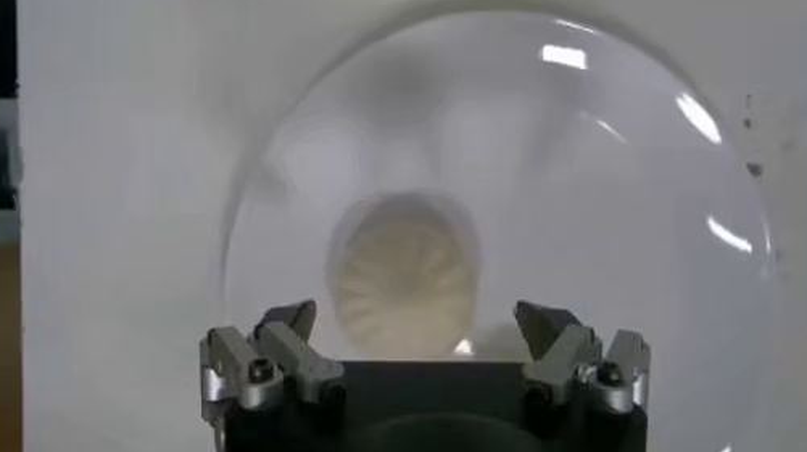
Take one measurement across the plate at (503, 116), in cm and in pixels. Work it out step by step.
Actual span ~ 32.0 cm
Edges: (280, 125), (776, 309)
Span in the image = sqrt((776 - 280)**2 + (309 - 125)**2) = 529 px
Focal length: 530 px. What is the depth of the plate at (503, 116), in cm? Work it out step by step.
Depth = focal length * actual span / span in the image = 530 * 32.0 / 529 = 32.1 cm
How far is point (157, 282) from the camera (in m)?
0.30
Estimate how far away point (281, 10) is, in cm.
31.4
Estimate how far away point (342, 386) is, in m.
0.15
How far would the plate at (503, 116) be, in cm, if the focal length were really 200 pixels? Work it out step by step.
Depth = focal length * actual span / span in the image = 200 * 32.0 / 529 = 12.1 cm
